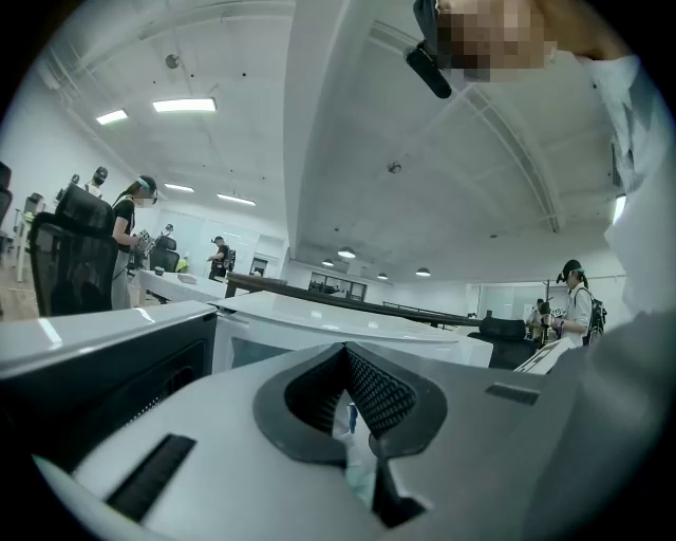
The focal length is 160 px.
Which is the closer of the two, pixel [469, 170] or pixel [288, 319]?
pixel [288, 319]
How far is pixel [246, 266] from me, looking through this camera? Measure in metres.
4.56 meters
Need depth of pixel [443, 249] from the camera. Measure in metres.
4.93 meters
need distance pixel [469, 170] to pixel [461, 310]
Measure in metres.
5.12 meters
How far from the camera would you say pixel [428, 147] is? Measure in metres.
2.01 meters
